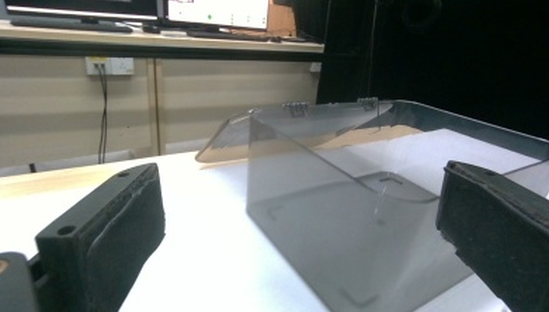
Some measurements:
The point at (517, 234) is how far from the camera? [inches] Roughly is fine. Somewhere near 3 in.
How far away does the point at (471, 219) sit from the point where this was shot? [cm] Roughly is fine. Somewhere near 8 cm.
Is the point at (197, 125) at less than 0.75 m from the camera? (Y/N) N
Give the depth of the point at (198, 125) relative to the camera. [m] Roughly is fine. It's roughly 1.55 m from the lens.
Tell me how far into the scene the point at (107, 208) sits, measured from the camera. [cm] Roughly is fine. 7 cm or so.
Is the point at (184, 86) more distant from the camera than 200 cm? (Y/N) N
